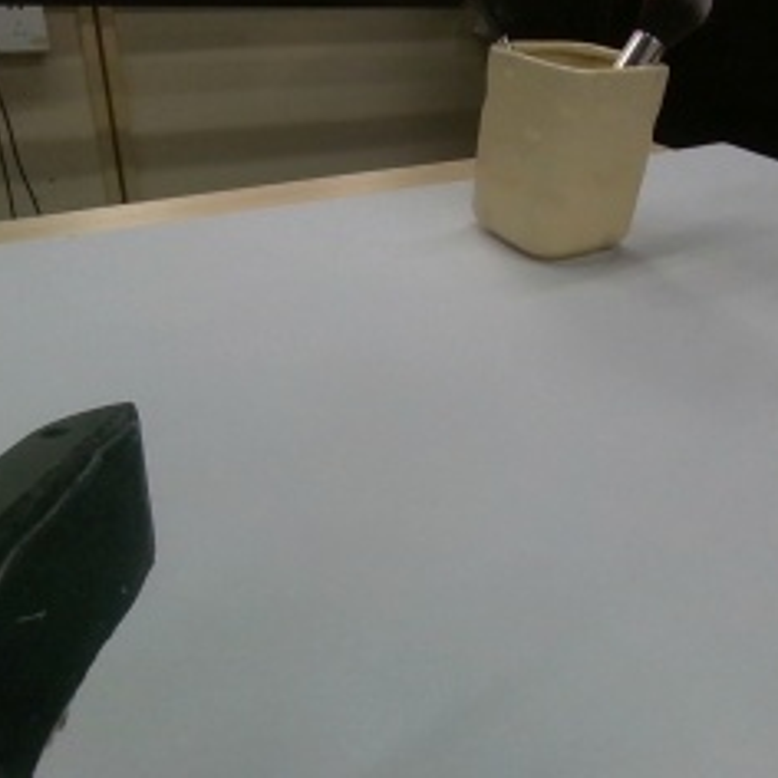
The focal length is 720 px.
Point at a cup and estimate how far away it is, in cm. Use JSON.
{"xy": [568, 110], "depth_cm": 37.4}
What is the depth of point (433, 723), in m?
0.182
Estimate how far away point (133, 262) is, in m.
0.389
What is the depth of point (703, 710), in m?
0.190
